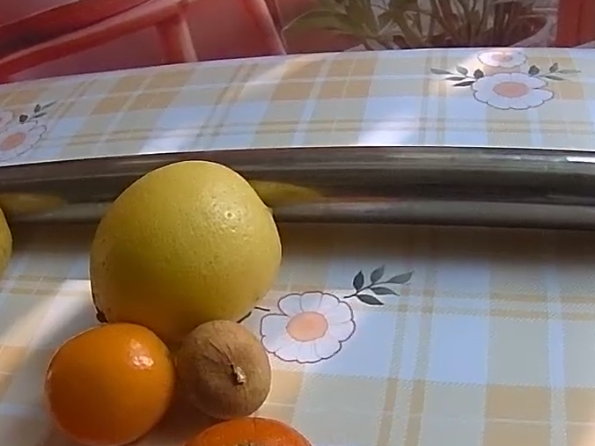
width of the yellow fruit at pixel (184,250) (metres)	0.060
3D dist the brown kiwi-like fruit at pixel (223,365) to the yellow fruit at pixel (184,250) (metres)	0.035
